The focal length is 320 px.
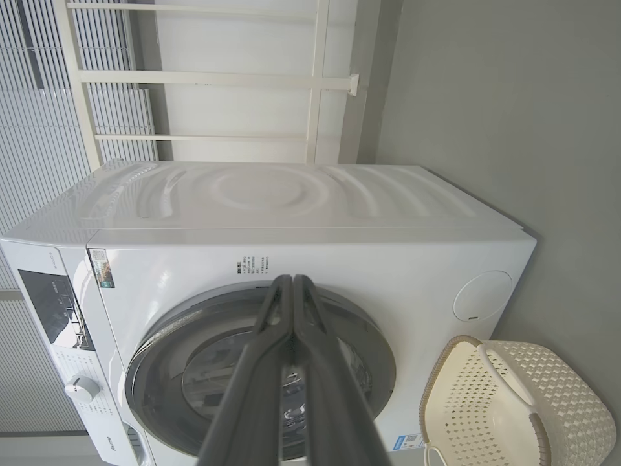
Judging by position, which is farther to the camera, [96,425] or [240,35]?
[240,35]

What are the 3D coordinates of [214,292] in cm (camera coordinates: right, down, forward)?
(-14.9, 9.0, 47.1)

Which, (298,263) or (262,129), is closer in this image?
(298,263)

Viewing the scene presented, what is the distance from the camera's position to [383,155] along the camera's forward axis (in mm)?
1207

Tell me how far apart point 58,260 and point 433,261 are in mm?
564

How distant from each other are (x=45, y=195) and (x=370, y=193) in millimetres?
1487

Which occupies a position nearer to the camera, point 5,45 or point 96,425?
point 96,425

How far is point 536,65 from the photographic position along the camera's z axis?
1.923 ft

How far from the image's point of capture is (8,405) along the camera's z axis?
1.77 meters

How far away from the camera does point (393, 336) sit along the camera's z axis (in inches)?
23.17

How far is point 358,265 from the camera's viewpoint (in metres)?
0.50

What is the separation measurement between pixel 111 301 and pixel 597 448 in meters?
0.71

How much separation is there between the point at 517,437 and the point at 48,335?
2.859 feet

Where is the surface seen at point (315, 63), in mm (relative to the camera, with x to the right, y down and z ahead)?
(15, -638, 1249)

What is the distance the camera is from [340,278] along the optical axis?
1.672 feet

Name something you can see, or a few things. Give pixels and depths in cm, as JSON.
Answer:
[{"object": "white railing", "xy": [207, 77], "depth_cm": 120.1}]

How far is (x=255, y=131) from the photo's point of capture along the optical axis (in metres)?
1.40

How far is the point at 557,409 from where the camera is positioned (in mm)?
414
